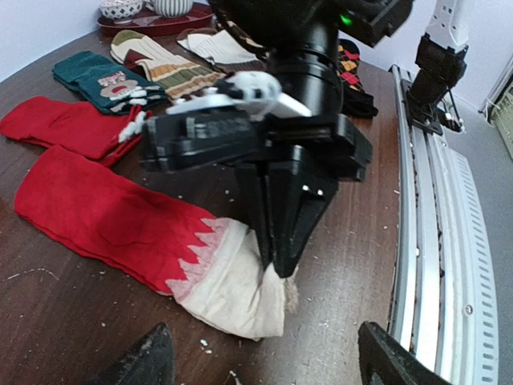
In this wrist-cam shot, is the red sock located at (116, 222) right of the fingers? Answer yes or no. No
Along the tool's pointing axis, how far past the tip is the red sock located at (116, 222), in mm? 93
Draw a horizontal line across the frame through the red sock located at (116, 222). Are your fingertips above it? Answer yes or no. No
